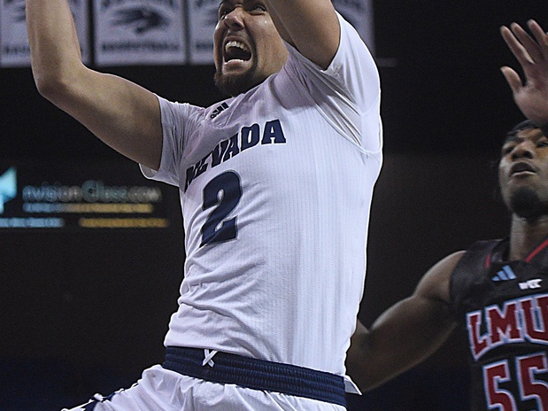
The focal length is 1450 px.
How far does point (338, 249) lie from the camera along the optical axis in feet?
11.3

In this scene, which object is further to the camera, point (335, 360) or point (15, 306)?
point (15, 306)

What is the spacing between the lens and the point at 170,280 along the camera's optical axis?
23.3m

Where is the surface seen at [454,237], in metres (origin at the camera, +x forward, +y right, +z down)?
(23.88, 2.92, 0.52)

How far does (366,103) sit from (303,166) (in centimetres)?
28

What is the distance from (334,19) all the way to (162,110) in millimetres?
549

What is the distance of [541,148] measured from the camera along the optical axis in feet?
14.7

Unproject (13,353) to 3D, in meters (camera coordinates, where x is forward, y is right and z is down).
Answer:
(23.00, -4.17, 2.38)

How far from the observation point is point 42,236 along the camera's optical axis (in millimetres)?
23030

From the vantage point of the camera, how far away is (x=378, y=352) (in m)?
4.61

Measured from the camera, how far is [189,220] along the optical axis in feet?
12.1

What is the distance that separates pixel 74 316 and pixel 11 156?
9.77ft

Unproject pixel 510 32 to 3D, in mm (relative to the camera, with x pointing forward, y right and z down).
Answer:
(4111, 656, -483)

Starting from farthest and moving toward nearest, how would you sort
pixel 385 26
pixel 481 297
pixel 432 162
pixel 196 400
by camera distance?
pixel 432 162 → pixel 385 26 → pixel 481 297 → pixel 196 400

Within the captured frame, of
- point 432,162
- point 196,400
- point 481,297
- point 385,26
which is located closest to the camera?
point 196,400

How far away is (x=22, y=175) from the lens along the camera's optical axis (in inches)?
848

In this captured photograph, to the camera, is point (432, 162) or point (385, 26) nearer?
point (385, 26)

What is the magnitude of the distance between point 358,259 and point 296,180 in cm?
26

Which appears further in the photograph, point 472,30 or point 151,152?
point 472,30

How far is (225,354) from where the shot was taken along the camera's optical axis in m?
3.29

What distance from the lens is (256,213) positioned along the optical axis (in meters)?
3.41

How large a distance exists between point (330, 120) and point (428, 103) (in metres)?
19.0

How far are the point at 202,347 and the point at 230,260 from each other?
222 mm
